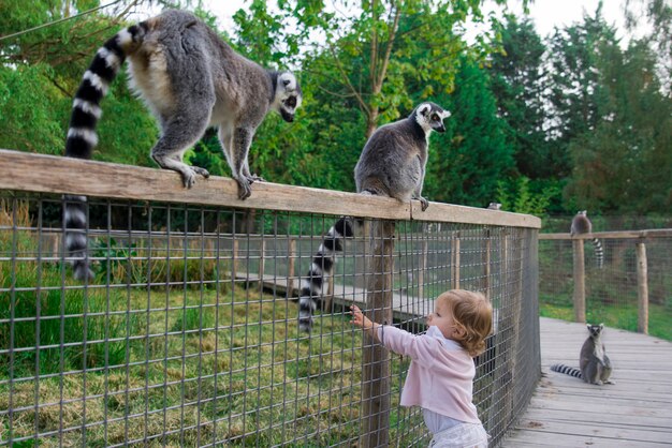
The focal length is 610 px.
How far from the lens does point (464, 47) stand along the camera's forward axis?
10.9m

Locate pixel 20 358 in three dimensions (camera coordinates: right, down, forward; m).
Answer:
(-2.52, 1.08, 4.84)

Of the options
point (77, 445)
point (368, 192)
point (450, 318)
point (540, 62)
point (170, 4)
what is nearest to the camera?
point (450, 318)

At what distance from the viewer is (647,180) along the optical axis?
2194 centimetres

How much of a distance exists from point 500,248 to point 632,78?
793 inches

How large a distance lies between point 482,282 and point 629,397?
2.62 meters

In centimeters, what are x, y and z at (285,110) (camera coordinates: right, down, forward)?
(-36, -81, 432)

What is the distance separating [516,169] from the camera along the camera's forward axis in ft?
97.3

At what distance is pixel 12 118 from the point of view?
8.28 metres

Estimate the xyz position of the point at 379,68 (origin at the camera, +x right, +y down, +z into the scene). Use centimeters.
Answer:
(82, -296, 1147)

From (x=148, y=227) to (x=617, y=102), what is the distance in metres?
24.4

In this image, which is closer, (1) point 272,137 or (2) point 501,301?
(2) point 501,301

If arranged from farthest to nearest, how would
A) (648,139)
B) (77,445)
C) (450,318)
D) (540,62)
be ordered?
(540,62), (648,139), (77,445), (450,318)

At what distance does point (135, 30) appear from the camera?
2939 mm

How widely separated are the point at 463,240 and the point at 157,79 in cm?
223

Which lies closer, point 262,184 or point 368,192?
point 262,184

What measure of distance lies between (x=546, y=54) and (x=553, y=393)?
3087 cm

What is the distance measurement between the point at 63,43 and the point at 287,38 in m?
3.49

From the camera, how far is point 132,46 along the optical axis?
292cm

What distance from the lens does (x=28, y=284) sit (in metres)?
5.13

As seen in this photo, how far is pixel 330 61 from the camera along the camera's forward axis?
11102mm

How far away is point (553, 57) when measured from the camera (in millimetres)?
33062

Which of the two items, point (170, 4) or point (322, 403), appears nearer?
point (322, 403)
